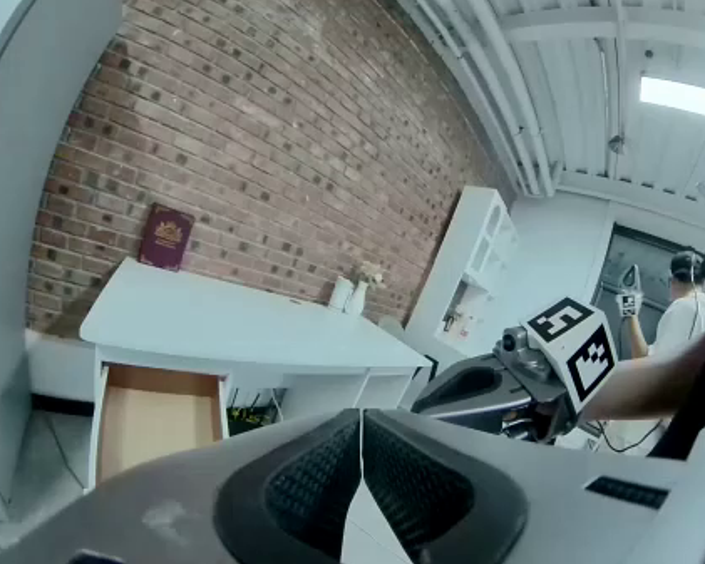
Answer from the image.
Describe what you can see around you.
A white desk with an open drawer stands against a brick wall, with a dark red book-like item and a white vase of flowers on top. A white shelf unit stands further along the wall. On the right are another gripper with black-and-white square markers, someone's arm, and a person in a white shirt in the background.
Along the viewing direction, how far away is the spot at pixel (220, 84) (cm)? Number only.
73.3
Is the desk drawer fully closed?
No, it's open.
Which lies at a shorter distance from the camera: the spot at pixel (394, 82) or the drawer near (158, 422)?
drawer near (158, 422)
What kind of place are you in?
You are in a room with a brick wall, white furniture and a white ceiling with exposed pipes.
